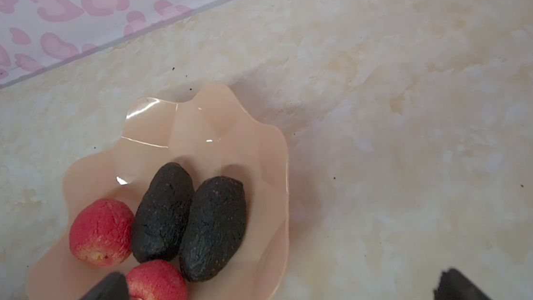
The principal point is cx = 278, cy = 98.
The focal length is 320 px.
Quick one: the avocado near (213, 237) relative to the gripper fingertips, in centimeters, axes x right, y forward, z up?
(-5.4, 17.7, -5.4)

